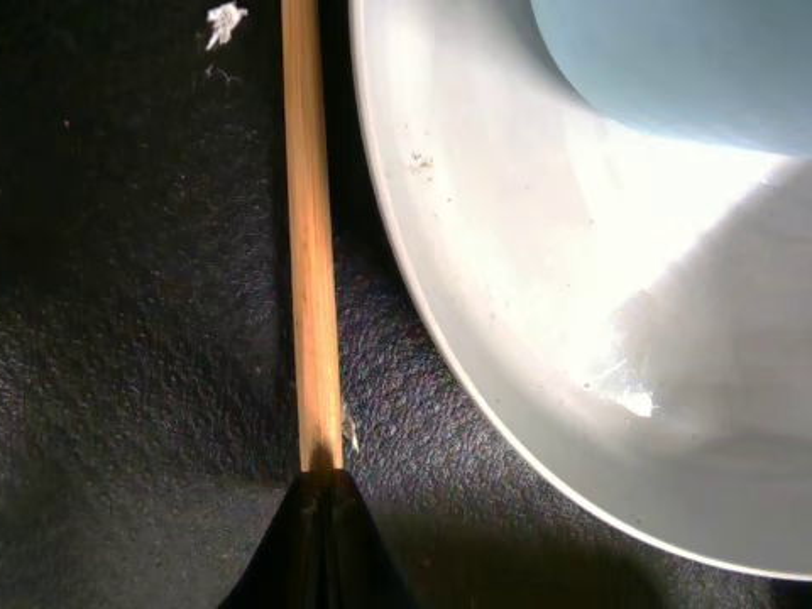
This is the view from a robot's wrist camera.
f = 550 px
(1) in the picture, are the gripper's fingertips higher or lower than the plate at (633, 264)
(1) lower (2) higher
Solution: (1) lower
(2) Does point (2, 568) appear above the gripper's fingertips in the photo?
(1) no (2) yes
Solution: (1) no
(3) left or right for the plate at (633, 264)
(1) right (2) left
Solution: (1) right
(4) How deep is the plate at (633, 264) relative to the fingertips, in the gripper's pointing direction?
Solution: 22 millimeters.
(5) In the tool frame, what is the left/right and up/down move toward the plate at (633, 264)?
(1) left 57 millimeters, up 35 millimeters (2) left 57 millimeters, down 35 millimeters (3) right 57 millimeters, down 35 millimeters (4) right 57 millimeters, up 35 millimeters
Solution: (4) right 57 millimeters, up 35 millimeters
